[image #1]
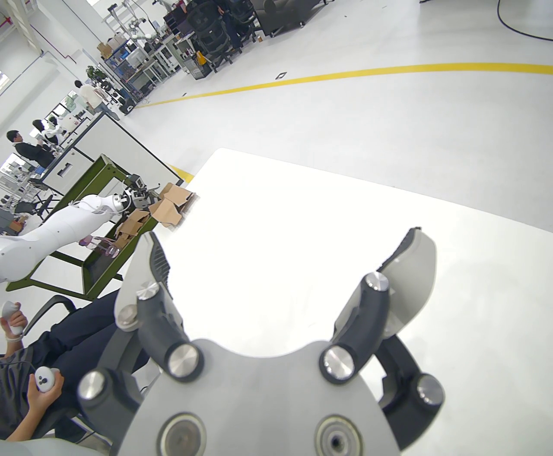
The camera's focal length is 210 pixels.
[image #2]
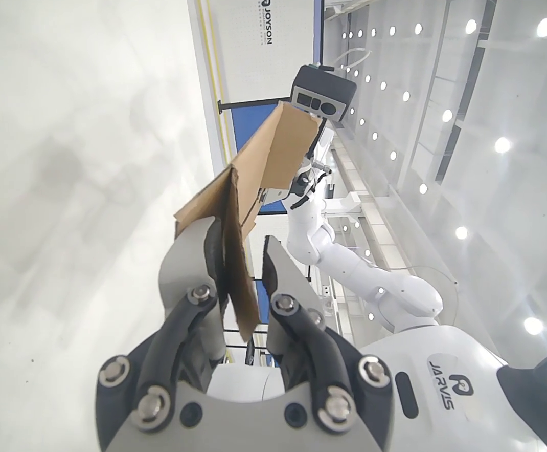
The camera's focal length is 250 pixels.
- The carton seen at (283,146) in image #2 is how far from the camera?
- 0.19 m
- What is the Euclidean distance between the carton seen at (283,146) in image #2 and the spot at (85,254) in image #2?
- 0.22 m
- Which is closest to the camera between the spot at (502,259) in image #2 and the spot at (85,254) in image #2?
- The spot at (85,254) in image #2
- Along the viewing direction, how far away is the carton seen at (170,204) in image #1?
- 0.68 m
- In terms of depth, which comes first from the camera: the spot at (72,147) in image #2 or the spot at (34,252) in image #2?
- The spot at (34,252) in image #2
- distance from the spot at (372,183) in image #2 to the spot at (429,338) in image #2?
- 6.58 m
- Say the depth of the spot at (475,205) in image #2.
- 4.21 m
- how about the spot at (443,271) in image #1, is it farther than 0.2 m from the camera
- Yes
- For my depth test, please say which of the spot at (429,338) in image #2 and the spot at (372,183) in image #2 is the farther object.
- The spot at (372,183) in image #2
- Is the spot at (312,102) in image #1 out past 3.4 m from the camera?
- No
